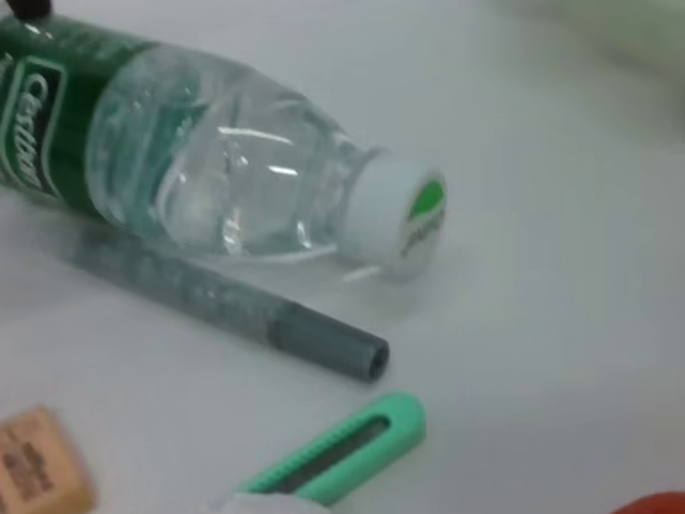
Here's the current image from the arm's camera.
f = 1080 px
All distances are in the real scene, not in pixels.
The straight-line distance between the point at (188, 339) and the point at (304, 223) is 0.049 m.
The z-distance from the camera to the point at (2, 265) is 0.354 m.
The point at (93, 47) sits 0.329 m from the camera.
